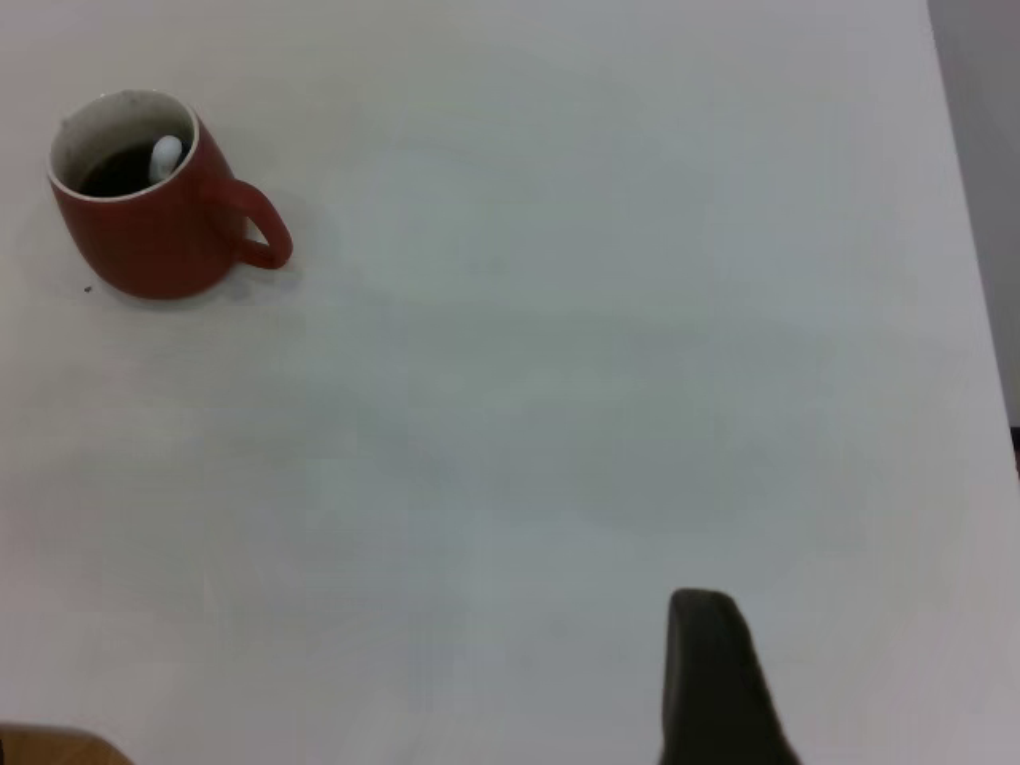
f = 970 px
Would you mind estimating how wide the red cup is, in cm?
9.5
From the camera, how far is the red cup, in cm?
52.4
